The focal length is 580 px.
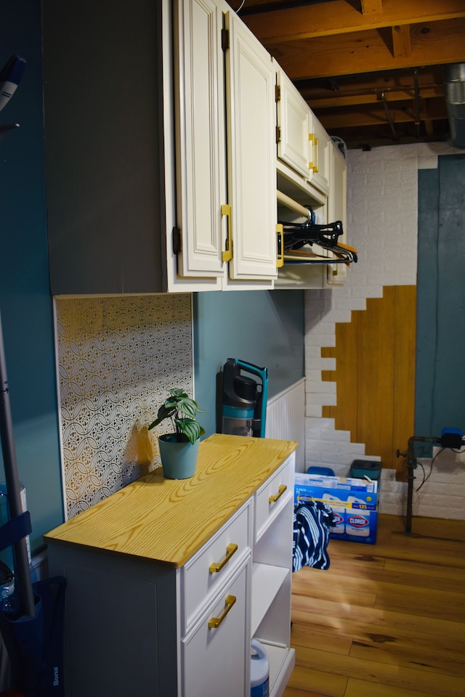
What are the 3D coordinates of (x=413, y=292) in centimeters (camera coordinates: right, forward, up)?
(120, 381, 37)

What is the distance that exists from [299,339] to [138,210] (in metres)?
2.74

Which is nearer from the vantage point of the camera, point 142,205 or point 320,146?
point 142,205

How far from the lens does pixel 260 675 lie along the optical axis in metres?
1.90

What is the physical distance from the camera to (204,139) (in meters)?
1.45

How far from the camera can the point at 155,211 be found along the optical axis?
1309 mm

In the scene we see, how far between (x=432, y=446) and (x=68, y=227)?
3132 mm

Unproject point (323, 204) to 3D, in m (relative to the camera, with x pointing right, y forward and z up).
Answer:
(0.45, 2.82, 0.71)

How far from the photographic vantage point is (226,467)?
186 centimetres

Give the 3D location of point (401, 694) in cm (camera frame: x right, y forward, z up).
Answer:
(63, 214, -129)

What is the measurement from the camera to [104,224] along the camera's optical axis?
136cm

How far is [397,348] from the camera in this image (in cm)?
388

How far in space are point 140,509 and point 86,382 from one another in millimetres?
366

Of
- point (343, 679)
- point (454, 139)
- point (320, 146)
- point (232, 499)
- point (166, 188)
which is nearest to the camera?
point (166, 188)

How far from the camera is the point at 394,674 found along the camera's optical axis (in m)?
2.26

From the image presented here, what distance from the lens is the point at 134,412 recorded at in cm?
178

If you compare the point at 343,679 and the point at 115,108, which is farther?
the point at 343,679

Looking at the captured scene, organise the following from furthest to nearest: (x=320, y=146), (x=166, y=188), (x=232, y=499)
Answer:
(x=320, y=146)
(x=232, y=499)
(x=166, y=188)

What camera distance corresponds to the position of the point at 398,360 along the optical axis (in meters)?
3.88

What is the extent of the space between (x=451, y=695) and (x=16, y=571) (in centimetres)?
183

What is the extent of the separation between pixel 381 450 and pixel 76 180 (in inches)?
124

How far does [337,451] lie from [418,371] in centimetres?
79

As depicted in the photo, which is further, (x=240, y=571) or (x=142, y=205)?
(x=240, y=571)
